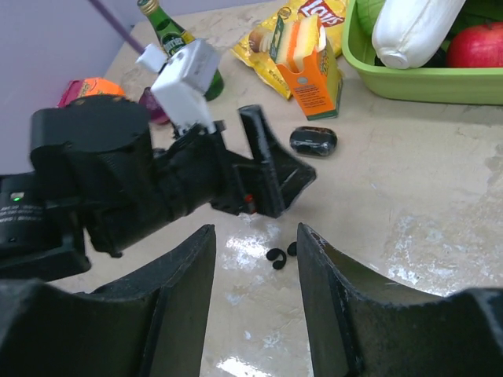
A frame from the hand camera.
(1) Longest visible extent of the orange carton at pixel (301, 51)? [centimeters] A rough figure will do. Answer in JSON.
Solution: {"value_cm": 13}
